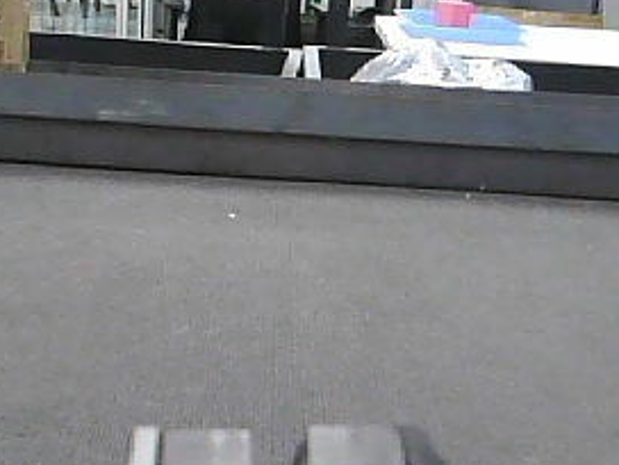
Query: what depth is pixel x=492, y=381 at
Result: about 58.1 cm
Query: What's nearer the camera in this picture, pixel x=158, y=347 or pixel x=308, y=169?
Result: pixel x=158, y=347
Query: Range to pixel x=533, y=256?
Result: about 77.9 cm
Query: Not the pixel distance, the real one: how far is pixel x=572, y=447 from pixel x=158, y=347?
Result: about 21.5 cm
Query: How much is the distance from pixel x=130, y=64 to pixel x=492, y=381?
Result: about 91.3 cm
